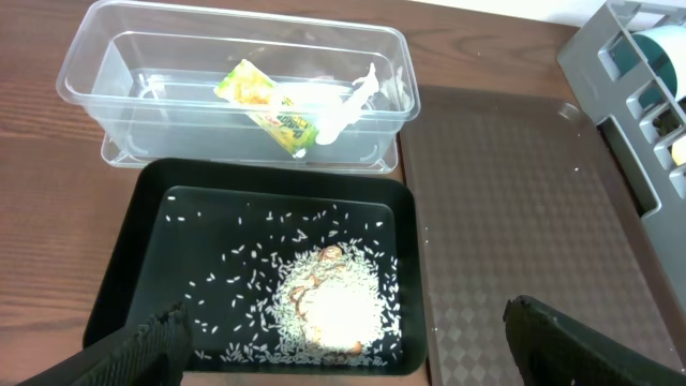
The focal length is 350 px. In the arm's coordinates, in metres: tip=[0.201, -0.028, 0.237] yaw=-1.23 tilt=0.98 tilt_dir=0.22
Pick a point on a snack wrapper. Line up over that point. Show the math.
Snack wrapper: at (247, 87)
Spot straight below the gripper: (292, 365)
Gap right in the image ≈ -0.080 m
Gap up in the image ≈ 0.296 m
Image right, in the arm's axes = (cos(yaw), sin(yaw)) = (cos(-1.23), sin(-1.23)) = (0.334, -0.942)
Image up, in the arm's axes = (-sin(yaw), cos(yaw)) = (0.942, 0.334)
Move = gap right × image right + gap up × image up = -0.080 × (0.334, -0.942) + 0.296 × (0.942, 0.334) = (0.252, 0.174) m
New position = tip + move = (0.201, -0.028) + (0.252, 0.174) = (0.453, 0.146) m
Length of the move = √(0.252² + 0.174²) = 0.306 m
Lined up before moving (within 0.02 m)? 0.306 ≥ 0.02, so no
